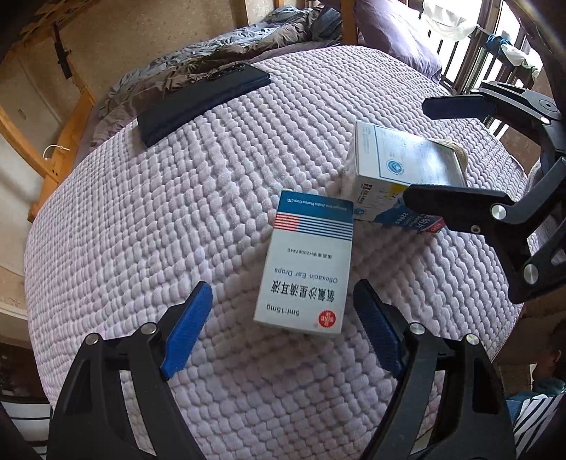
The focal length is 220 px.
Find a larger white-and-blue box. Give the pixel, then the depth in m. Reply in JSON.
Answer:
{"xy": [400, 170], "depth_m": 0.101}

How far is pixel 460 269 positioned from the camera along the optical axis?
12.0cm

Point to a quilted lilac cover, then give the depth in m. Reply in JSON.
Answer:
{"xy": [177, 219], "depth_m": 0.151}

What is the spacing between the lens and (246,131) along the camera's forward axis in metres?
0.183

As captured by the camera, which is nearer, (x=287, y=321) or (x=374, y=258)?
(x=287, y=321)

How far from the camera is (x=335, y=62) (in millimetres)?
237

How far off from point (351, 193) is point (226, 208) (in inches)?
3.40

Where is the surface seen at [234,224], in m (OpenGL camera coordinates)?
(-0.032, 0.005, -0.146)

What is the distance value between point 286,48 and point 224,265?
1305 millimetres

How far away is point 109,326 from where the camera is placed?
0.388 feet

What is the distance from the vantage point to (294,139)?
17.4cm

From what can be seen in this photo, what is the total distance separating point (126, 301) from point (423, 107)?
0.269 metres

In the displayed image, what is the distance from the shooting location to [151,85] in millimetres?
848

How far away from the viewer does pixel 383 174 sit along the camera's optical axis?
100mm

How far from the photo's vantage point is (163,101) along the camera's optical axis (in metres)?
0.202

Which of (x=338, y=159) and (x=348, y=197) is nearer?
(x=348, y=197)

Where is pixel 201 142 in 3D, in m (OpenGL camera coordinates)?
(-0.075, 0.084, -0.183)

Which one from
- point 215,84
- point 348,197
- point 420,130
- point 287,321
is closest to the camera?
point 287,321

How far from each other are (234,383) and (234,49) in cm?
144.5
